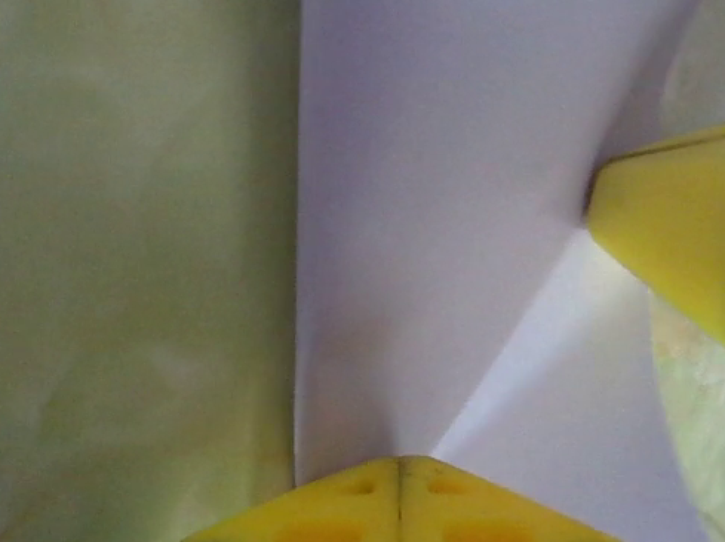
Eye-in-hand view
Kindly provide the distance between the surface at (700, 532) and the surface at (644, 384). Approx. 12 cm
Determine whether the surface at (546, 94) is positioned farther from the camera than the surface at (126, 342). Yes
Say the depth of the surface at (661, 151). Approx. 11 cm
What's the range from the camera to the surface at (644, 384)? Approx. 15 cm
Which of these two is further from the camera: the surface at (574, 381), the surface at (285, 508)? The surface at (574, 381)
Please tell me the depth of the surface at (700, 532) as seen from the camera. Approx. 22 cm
